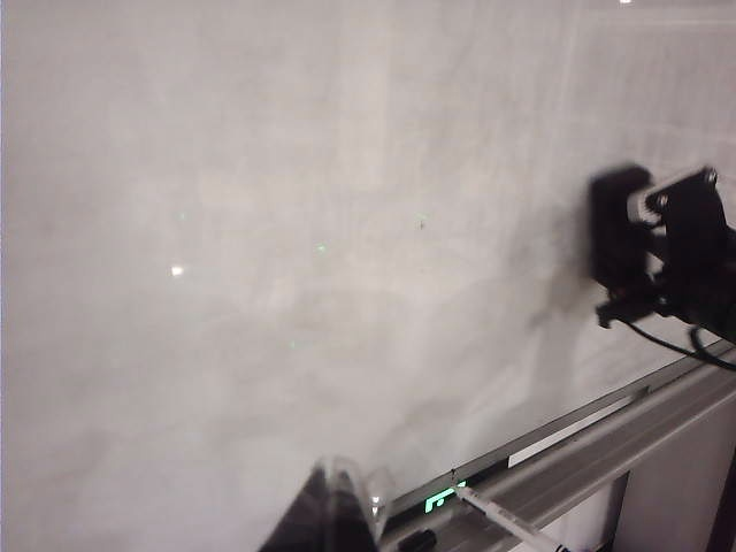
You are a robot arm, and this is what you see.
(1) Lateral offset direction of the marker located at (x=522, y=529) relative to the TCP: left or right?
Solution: right
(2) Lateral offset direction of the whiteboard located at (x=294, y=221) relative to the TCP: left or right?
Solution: left
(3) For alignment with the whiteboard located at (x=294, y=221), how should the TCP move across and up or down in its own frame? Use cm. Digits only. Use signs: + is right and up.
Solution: -5, -5
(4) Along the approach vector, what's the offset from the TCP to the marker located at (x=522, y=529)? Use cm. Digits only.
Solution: 23
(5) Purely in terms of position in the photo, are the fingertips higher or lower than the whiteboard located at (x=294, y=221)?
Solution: Lower.
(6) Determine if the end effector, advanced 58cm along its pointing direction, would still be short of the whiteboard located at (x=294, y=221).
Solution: No.
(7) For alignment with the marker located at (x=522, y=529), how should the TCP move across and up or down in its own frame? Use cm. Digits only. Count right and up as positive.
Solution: 13, -34
